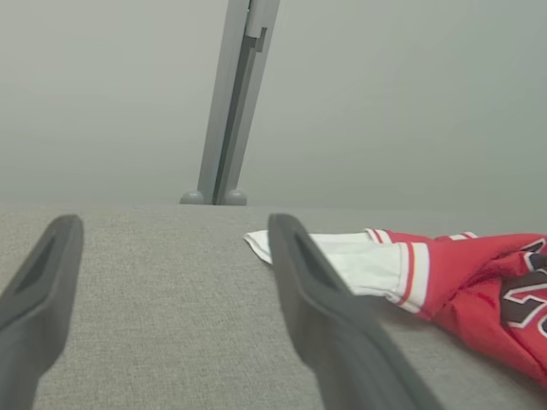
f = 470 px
As for the spot at pixel 66,21 and the spot at pixel 300,98, the farther away is the spot at pixel 300,98.
When the spot at pixel 87,310 and the spot at pixel 365,165 are compared by distance to the camera, the closer is the spot at pixel 87,310.
The spot at pixel 96,191 is at a depth of 67 cm.
The depth of the spot at pixel 426,340 is 32 cm.
The spot at pixel 296,42 is at a depth of 66 cm.
